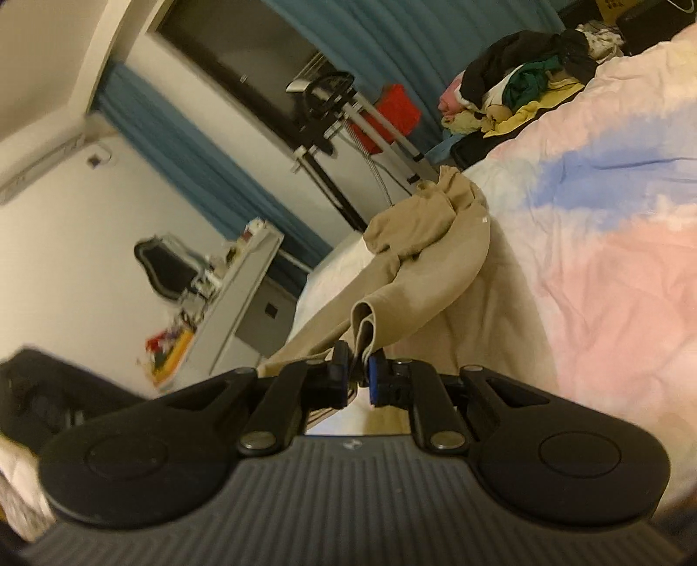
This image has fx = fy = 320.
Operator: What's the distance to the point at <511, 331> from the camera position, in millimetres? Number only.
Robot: 351
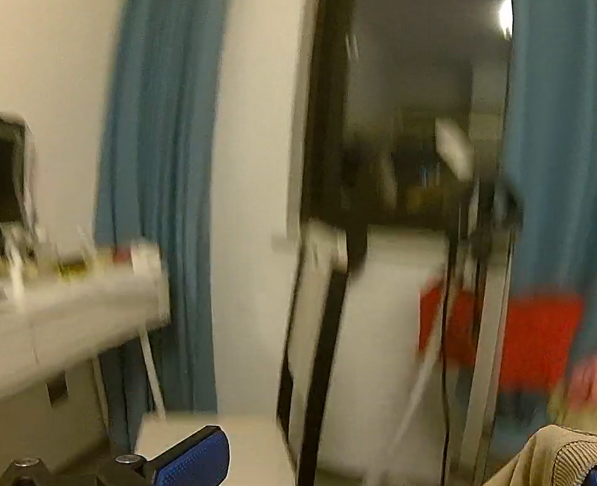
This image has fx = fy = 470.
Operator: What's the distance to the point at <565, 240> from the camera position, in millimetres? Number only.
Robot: 1005
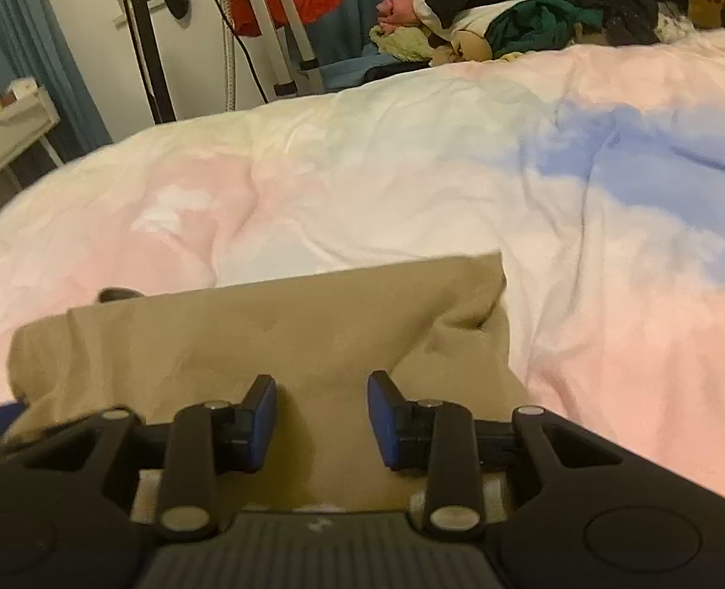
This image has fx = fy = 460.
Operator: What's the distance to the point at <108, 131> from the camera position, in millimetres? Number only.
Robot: 1570
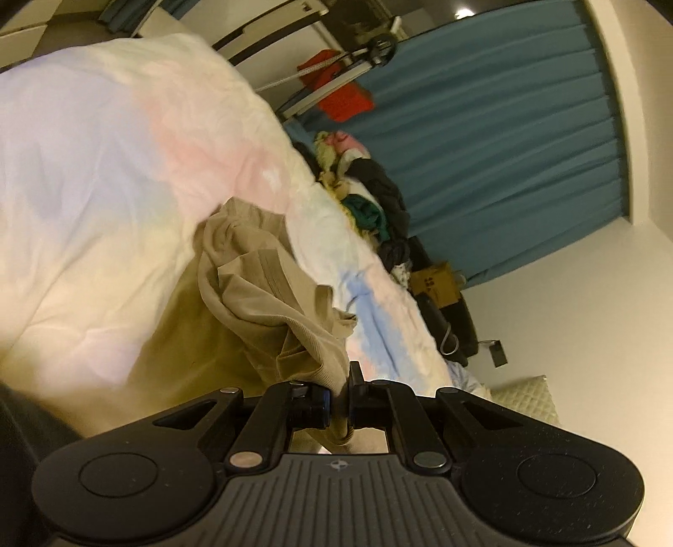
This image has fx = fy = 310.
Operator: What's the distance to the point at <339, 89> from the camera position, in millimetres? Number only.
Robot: 1125
